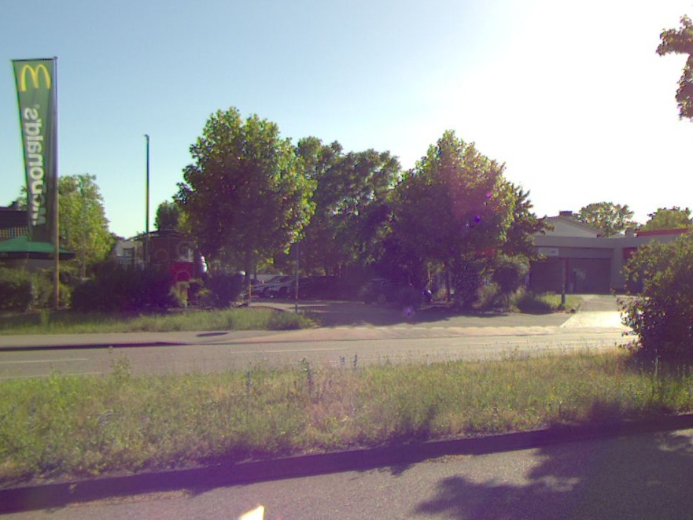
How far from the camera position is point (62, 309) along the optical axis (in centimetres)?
2945

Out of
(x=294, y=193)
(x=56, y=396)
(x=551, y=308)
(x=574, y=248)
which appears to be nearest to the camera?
(x=56, y=396)

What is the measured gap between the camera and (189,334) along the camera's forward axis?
22426mm

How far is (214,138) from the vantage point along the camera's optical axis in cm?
3333

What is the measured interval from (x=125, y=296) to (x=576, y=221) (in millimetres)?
56917

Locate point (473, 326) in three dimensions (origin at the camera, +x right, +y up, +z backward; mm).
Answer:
(4393, -2203, -26224)

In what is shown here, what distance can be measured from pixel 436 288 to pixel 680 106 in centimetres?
3671

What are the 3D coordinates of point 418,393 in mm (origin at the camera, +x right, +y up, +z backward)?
(740, -1289, -7734)

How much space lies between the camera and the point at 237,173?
108 ft

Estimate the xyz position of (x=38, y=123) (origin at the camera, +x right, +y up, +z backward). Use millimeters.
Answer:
(-11327, 4898, -30503)

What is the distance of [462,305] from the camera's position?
36615 mm

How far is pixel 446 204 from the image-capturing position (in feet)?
121

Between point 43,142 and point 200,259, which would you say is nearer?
point 43,142

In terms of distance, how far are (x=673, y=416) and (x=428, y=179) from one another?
30.7m

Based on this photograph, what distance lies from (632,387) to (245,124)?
87.6ft

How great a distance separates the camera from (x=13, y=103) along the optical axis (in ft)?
99.5

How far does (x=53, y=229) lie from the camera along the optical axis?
30560mm

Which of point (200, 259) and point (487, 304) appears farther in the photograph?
point (487, 304)

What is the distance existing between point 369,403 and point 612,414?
230cm

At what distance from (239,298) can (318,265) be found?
3368cm

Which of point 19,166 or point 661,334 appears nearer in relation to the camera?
point 661,334

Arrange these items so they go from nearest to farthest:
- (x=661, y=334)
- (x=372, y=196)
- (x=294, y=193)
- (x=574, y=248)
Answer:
(x=661, y=334), (x=294, y=193), (x=372, y=196), (x=574, y=248)

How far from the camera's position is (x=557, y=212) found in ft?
248
